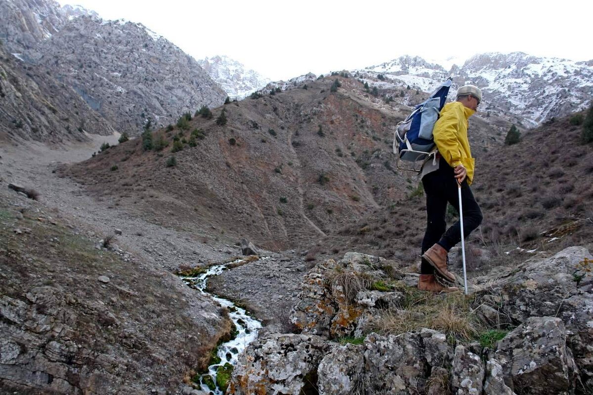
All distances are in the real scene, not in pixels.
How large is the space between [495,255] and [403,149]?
6.84m

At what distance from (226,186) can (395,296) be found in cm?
2625

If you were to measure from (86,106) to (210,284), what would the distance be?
75199 mm

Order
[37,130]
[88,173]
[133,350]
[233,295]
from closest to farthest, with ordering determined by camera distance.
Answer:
[133,350] < [233,295] < [88,173] < [37,130]

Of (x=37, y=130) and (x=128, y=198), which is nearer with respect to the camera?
(x=128, y=198)

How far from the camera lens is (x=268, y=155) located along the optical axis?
121 ft

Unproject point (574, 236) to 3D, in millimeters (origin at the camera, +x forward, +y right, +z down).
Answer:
(7598, 6361, 888)

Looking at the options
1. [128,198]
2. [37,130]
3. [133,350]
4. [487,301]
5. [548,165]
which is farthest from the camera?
[37,130]

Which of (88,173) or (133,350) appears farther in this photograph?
(88,173)

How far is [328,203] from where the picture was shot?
107 feet

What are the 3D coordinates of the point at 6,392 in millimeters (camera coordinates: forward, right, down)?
(4840, -4225, 2842)

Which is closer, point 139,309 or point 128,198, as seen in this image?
point 139,309

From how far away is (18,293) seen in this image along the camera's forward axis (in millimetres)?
6176

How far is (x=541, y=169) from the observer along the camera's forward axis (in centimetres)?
1627

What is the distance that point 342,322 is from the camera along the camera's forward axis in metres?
4.11

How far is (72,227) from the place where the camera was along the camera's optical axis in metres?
10.2

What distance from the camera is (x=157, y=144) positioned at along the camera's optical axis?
3206 centimetres

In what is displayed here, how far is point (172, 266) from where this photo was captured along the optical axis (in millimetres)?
13453

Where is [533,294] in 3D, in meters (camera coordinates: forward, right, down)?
(3.02, 2.16, 0.88)

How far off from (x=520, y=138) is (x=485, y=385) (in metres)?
29.4

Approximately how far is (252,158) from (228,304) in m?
25.4

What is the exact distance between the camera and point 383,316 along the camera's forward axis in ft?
12.0

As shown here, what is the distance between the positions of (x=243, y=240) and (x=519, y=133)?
2405 cm
